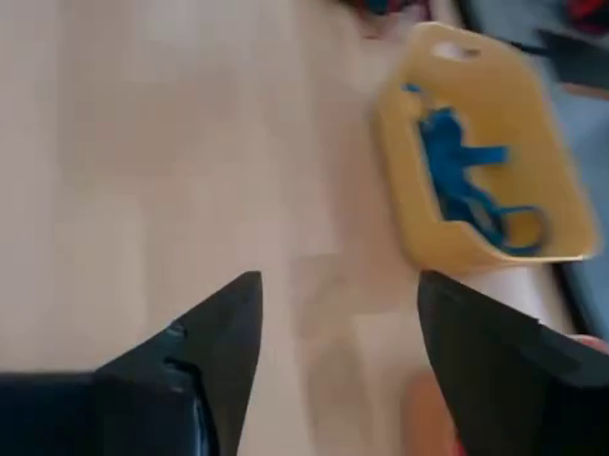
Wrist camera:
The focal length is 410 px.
Can the hand, opened 7 cm, get around the yellow basket near <473, 75>? True or false?
false
How far away from the viewer does the yellow basket near <473, 75> sit?
38.9 cm
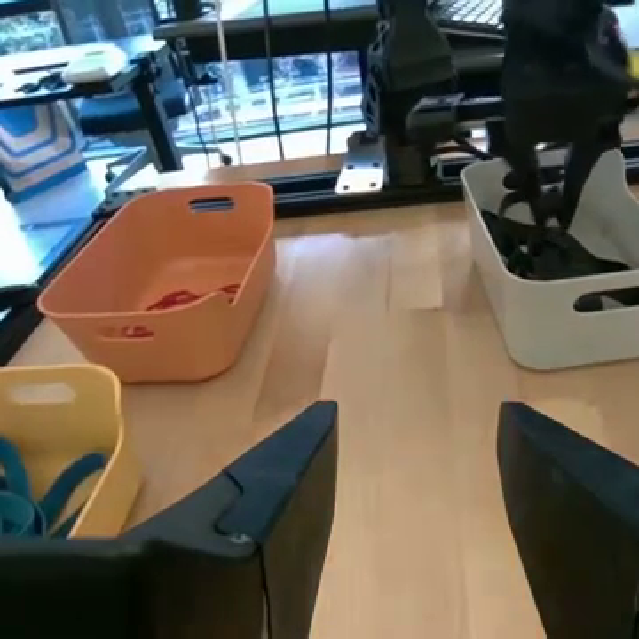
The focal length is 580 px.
Can the hand, opened 30 cm, get around the orange basket near <181, 329>? True or false?
true
How far away from the viewer does the orange basket near <181, 329> sit?
40.5 cm
